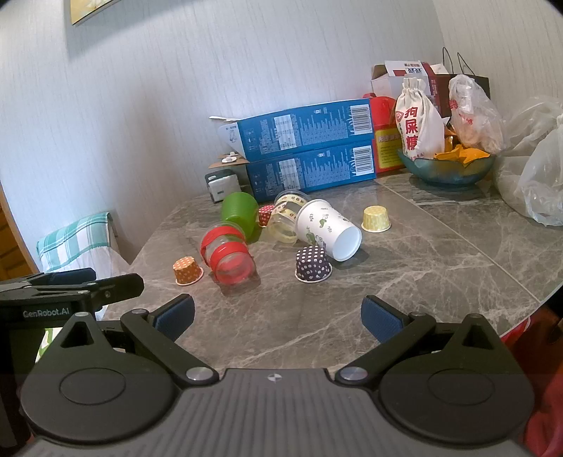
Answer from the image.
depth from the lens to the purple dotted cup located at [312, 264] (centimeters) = 32.2
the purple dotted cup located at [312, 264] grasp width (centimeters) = 4.3
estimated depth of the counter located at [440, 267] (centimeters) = 28.4
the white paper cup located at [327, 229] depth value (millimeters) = 338
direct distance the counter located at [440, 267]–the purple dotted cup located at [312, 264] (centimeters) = 16.5
